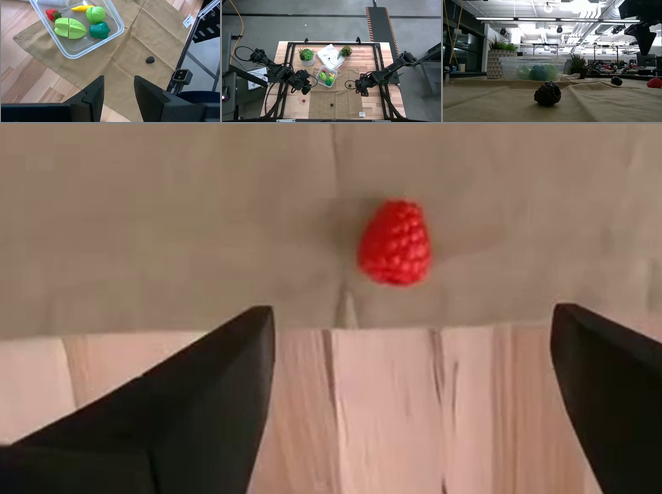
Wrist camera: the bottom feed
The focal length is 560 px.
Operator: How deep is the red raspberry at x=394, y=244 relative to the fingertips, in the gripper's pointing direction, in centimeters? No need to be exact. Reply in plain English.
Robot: For the fingertips to be even with the red raspberry at x=394, y=244, the arm must advance 7 cm.
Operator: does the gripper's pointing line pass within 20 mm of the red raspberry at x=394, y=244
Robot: yes
